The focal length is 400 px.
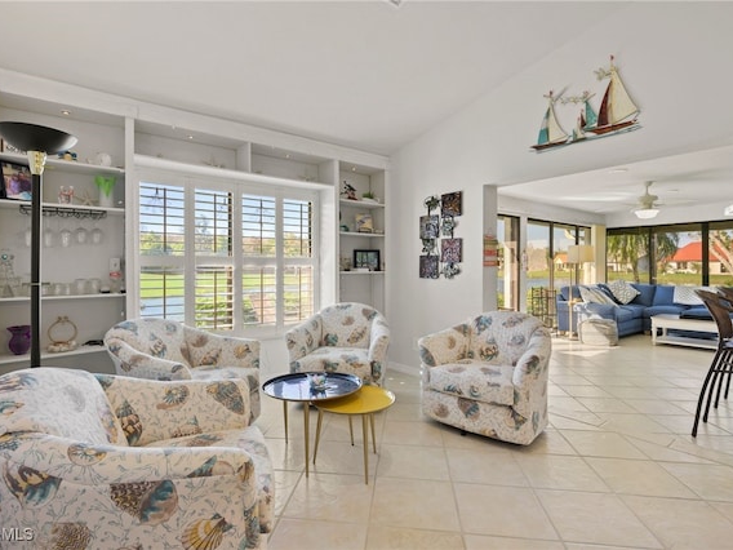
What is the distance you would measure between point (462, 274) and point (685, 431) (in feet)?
7.14

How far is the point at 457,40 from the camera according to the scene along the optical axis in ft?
10.3

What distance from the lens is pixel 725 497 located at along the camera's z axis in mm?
2232

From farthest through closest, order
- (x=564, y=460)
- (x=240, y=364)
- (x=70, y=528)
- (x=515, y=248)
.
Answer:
(x=515, y=248), (x=240, y=364), (x=564, y=460), (x=70, y=528)

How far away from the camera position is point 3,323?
9.38 ft

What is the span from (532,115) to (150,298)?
3.79 metres

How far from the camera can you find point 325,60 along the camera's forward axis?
123 inches

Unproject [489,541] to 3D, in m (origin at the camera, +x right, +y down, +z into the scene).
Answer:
(0.56, 1.22, 1.84)

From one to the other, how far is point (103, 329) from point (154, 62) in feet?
7.02

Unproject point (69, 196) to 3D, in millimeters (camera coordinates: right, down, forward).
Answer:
(-2308, -606, 3051)

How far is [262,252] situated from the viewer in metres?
4.28

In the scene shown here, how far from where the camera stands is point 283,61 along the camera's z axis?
120 inches

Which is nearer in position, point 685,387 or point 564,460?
point 564,460

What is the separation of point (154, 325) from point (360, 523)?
6.91 ft

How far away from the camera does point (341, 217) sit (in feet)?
16.5

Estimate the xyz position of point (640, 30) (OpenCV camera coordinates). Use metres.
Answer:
(1.95, -1.74, 2.89)

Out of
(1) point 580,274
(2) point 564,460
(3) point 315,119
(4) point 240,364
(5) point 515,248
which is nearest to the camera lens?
(2) point 564,460

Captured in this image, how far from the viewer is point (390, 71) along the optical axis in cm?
339

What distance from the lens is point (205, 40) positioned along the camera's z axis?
2.72 meters

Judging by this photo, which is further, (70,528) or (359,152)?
(359,152)

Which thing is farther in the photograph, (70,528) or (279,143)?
(279,143)

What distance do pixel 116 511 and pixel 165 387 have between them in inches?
34.3

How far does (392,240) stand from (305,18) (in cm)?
278
